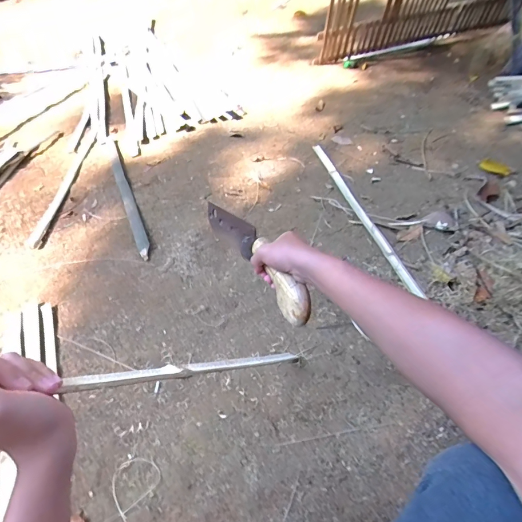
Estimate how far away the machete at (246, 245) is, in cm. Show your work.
Edge pixels: (208, 201), (307, 322)
Actual span: about 28.3 cm
Apparent span = sqrt((307 - 208)^2 + (322 - 201)^2) = 156 px
Focal length: about 360 px
Distance = focal length * actual span / apparent span = 360 * 28.3 / 156 = 65.3 cm
